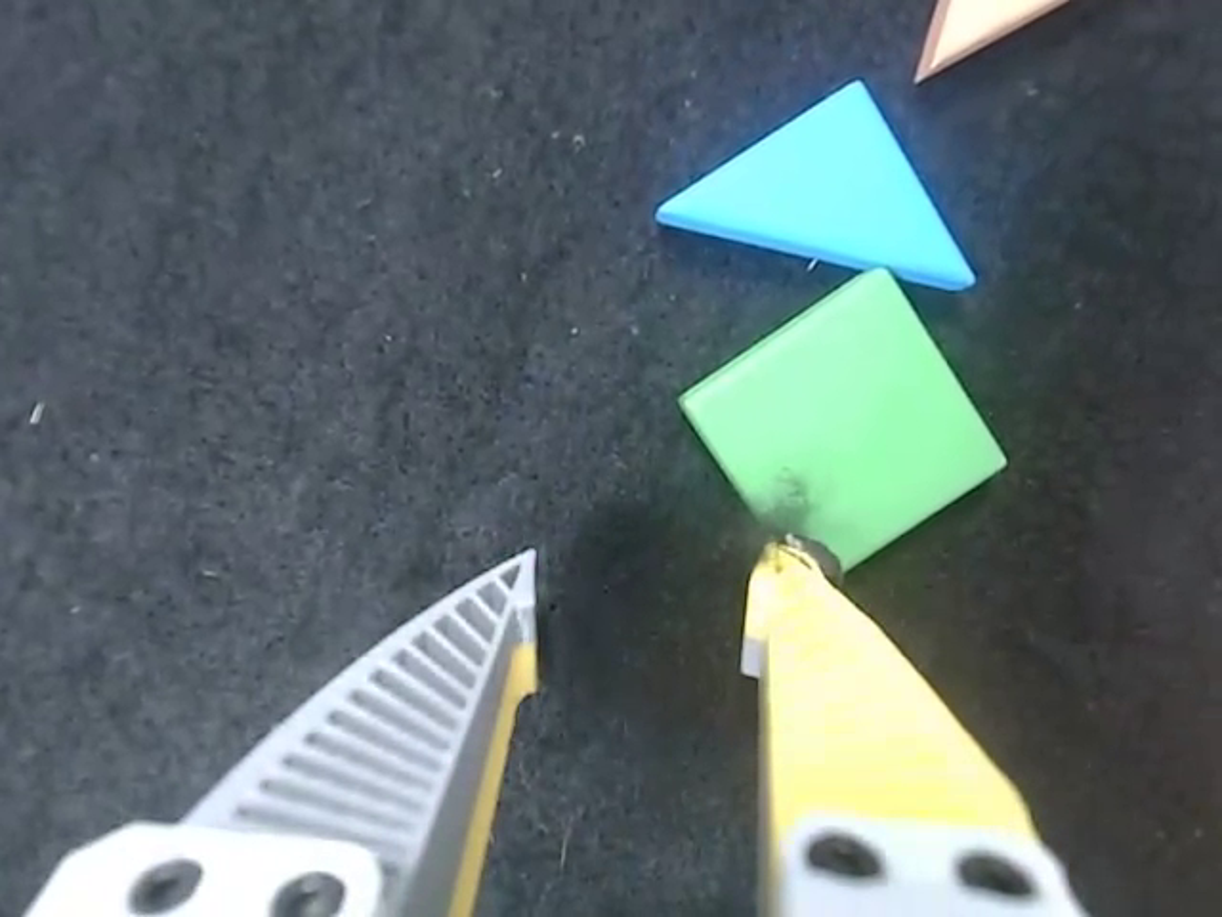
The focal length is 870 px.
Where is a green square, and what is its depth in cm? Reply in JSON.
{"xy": [842, 425], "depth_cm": 12.7}
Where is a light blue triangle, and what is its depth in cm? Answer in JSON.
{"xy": [829, 190], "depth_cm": 12.6}
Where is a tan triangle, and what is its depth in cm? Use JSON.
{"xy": [965, 33], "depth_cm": 12.7}
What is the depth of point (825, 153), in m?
0.126
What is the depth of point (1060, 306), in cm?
13.2
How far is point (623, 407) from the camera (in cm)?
13.3
